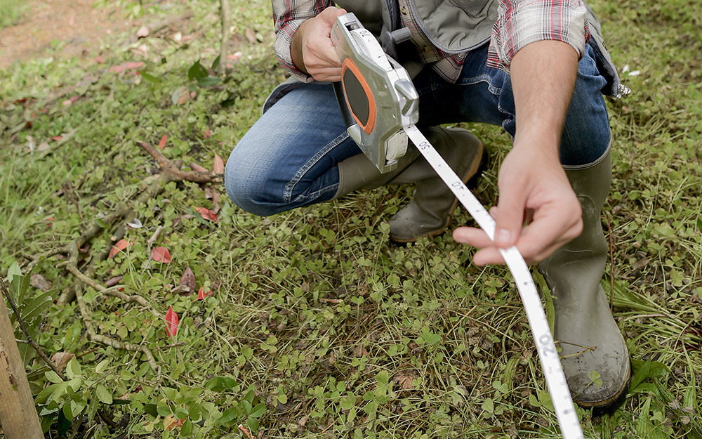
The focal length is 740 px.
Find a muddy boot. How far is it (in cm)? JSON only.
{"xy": [587, 302], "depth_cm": 113.1}
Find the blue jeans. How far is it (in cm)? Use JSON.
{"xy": [323, 137], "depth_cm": 124.8}
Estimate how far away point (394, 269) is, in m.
1.311
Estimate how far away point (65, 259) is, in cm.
149.9
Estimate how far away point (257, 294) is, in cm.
135.3
